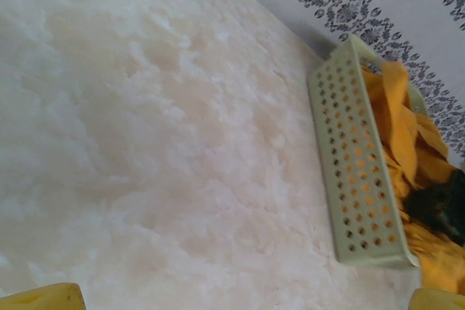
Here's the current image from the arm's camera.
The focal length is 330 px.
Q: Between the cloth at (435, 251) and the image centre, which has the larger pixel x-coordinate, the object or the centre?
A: the object
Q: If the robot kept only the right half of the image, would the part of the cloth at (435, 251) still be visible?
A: yes
